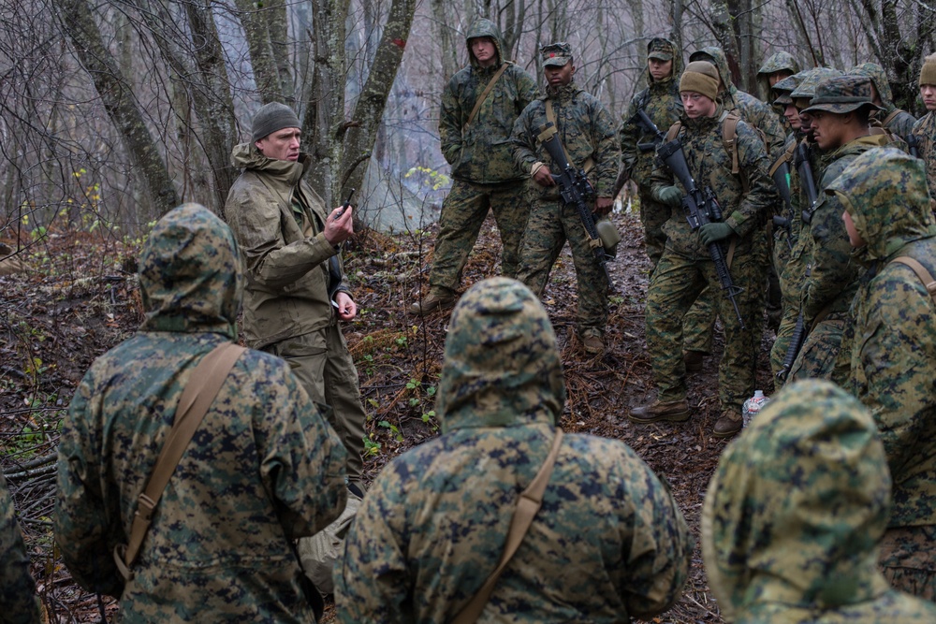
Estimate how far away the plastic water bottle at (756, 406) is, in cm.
551.6
